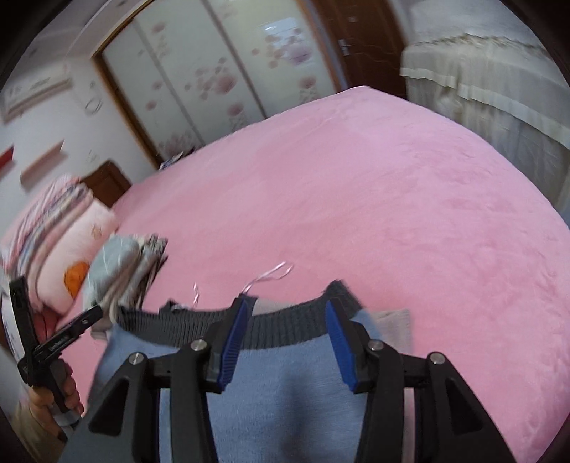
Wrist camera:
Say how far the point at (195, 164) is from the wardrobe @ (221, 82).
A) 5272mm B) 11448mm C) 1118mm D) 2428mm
C) 1118mm
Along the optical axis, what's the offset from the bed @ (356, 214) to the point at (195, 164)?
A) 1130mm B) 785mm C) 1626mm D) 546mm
B) 785mm
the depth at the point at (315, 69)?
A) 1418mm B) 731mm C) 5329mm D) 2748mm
A) 1418mm
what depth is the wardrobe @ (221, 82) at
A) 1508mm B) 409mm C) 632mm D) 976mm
A) 1508mm
